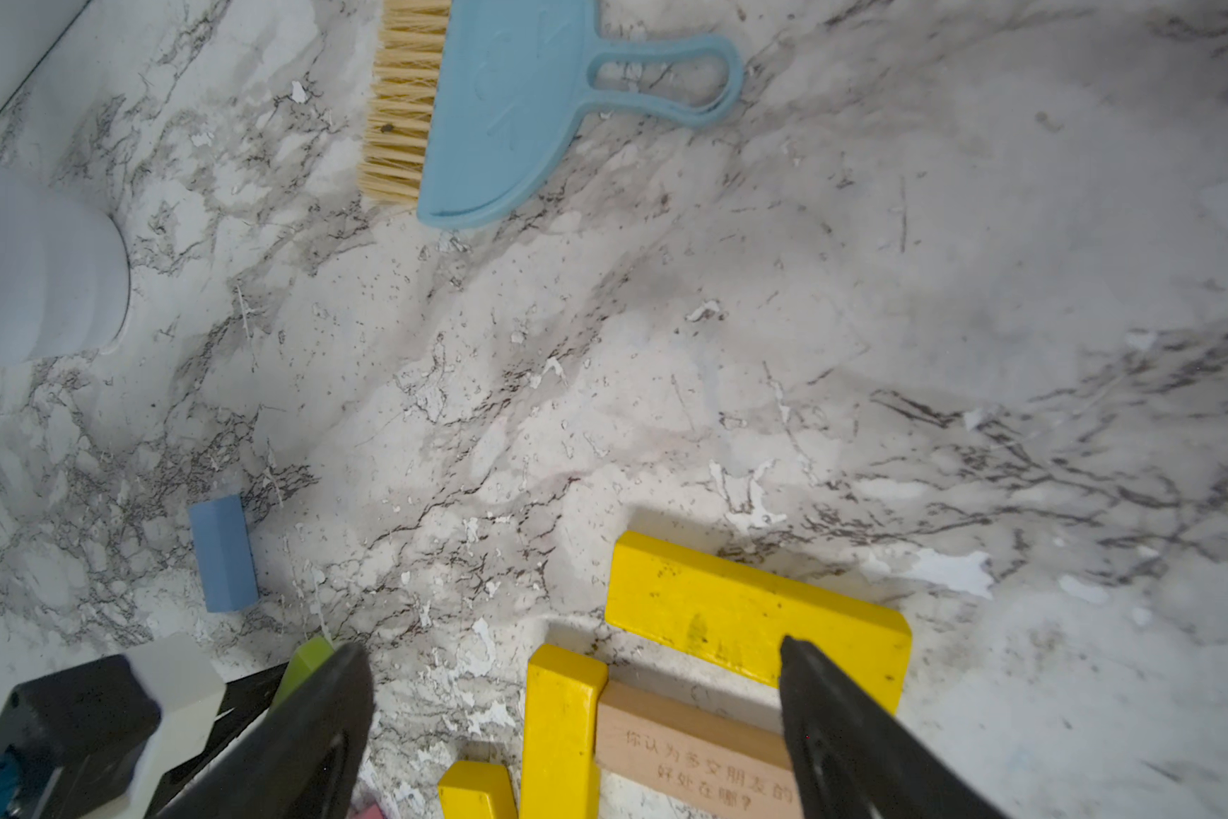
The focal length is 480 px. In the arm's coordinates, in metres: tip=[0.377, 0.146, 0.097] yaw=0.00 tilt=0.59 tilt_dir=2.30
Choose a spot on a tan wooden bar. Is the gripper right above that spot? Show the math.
Tan wooden bar: pixel (689, 759)
Spot straight below the gripper: (657, 551)
Error right in the picture ≈ 0.012 m
Error up in the picture ≈ -0.068 m
Picture right, in the arm's axes = (cos(yaw), sin(yaw)) = (cos(0.00), sin(0.00)) = (1.000, 0.000)
Picture up, in the arm's axes = (-sin(yaw), cos(yaw)) = (0.000, 1.000)
Move = error right * picture right + error up * picture up = 0.012 * (1.000, 0.000) + (-0.068) * (0.000, 1.000) = (0.012, -0.068) m
Goal = tip + move = (0.377, 0.146) + (0.012, -0.068) = (0.389, 0.078) m
Length of the move = sqrt(0.012^2 + (-0.068)^2) = 0.069 m
Lined up (within 0.02 m)? 0.069 >= 0.02, so no
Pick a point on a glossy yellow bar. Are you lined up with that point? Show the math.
Glossy yellow bar: pixel (754, 619)
Spot straight below the gripper: (657, 551)
Error right in the picture ≈ 0.032 m
Error up in the picture ≈ -0.016 m
Picture right, in the arm's axes = (cos(yaw), sin(yaw)) = (cos(0.00), sin(0.00)) = (1.000, 0.000)
Picture up, in the arm's axes = (-sin(yaw), cos(yaw)) = (0.000, 1.000)
Move = error right * picture right + error up * picture up = 0.032 * (1.000, 0.000) + (-0.016) * (0.000, 1.000) = (0.032, -0.016) m
Goal = tip + move = (0.377, 0.146) + (0.032, -0.016) = (0.409, 0.130) m
Length of the move = sqrt(0.032^2 + (-0.016)^2) = 0.036 m
Lined up (within 0.02 m)? 0.036 >= 0.02, so no
